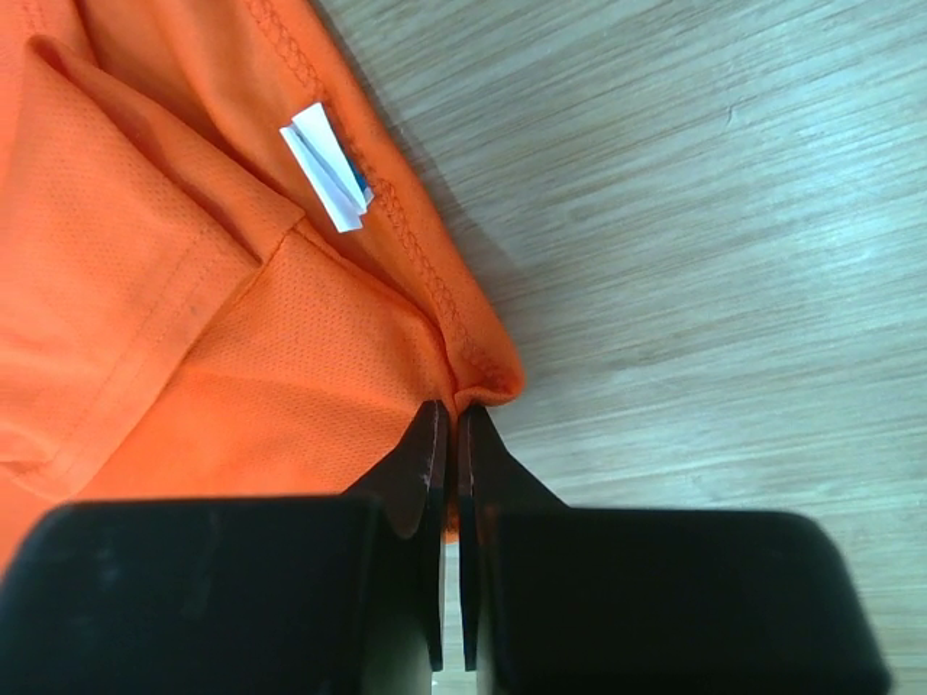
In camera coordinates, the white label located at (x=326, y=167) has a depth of 13.2 cm.
